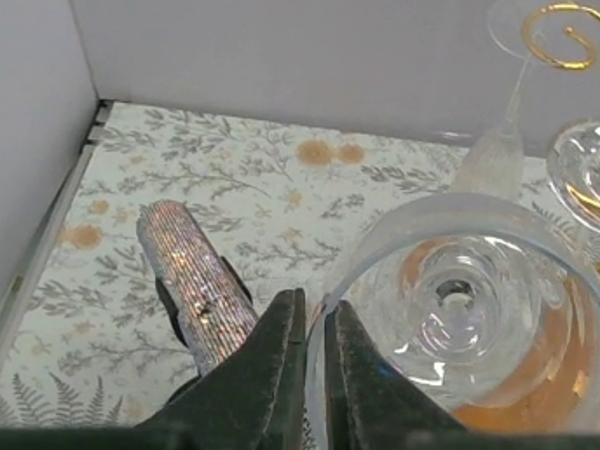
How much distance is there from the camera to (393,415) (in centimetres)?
8.2

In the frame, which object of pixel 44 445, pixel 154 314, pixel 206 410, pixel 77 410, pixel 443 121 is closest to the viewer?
pixel 44 445

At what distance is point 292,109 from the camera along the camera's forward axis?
780 mm

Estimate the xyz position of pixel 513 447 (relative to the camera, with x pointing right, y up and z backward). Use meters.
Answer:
(0.011, -0.011, -0.033)

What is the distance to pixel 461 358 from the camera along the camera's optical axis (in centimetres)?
18.1

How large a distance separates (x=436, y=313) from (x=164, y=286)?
0.237 m

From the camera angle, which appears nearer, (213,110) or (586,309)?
(586,309)

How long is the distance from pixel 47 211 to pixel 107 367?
0.206 meters

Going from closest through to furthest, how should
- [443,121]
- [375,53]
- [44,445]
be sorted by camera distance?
[44,445] → [375,53] → [443,121]

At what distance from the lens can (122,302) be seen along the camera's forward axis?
25.30 inches

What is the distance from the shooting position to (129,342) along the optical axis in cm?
61.9

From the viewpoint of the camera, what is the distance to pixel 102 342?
0.618m

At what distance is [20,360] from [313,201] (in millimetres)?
318

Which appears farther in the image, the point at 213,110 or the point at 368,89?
the point at 213,110

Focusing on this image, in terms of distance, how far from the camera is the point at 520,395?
0.180m

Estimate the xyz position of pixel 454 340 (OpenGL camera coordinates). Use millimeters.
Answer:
(41, -31, -181)

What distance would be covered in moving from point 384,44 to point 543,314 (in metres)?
0.558

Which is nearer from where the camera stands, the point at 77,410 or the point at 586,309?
the point at 586,309

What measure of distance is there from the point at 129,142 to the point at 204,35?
14.5 cm

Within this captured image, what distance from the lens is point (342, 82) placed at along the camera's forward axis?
74.2 cm

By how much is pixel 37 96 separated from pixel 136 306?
8.90 inches

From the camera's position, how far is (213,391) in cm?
9.1

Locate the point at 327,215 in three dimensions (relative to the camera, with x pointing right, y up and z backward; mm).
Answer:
(29, 10, -708)
